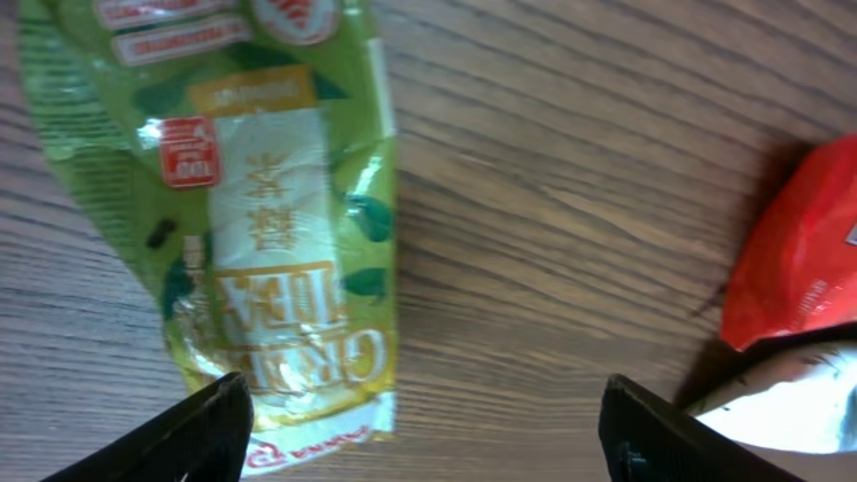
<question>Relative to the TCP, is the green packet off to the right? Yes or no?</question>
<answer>no</answer>
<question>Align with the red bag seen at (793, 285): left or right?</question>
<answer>right</answer>
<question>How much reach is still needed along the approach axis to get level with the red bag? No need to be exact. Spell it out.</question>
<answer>eighty millimetres</answer>
